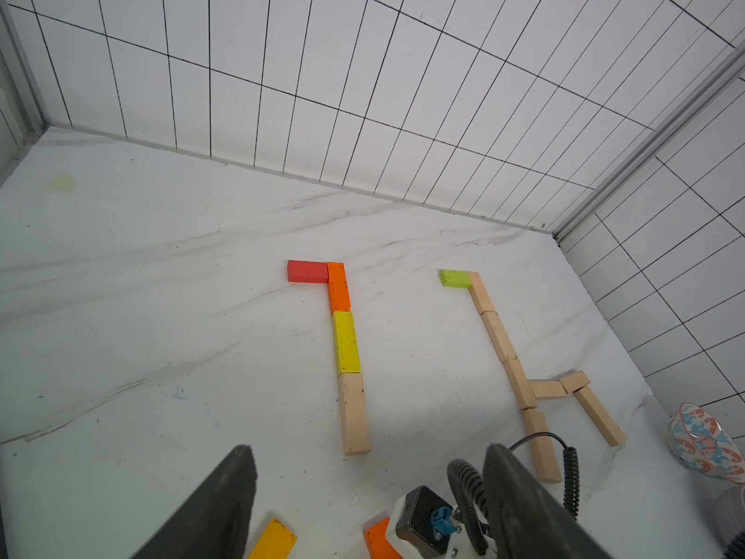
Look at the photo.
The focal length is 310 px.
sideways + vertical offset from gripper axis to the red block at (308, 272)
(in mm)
The in-plane displacement from the gripper axis to the red block at (308, 272) amounts to 82 mm to the left and 118 mm down.

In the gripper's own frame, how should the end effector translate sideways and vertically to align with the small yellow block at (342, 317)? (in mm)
It's 28 mm to the left and 160 mm down in the gripper's frame.

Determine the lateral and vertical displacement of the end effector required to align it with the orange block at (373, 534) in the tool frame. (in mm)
The in-plane displacement from the gripper axis to the orange block at (373, 534) amounts to 10 mm to the right and 270 mm down.

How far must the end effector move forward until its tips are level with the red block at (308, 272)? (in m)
Close to 0.369 m.

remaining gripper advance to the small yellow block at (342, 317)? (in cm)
About 31.9 cm, forward only.

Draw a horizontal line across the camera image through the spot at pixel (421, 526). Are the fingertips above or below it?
The fingertips appear above the spot at pixel (421, 526) in the camera image.

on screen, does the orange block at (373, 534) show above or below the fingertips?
In the photo, the orange block at (373, 534) is below the fingertips.

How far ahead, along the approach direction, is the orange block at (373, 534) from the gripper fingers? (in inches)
Roughly 4.5 in.

